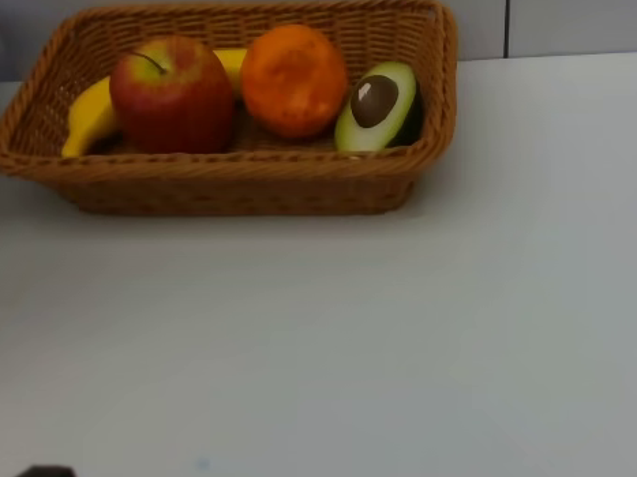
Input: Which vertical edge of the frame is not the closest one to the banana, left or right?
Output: right
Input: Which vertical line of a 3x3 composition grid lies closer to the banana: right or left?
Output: left
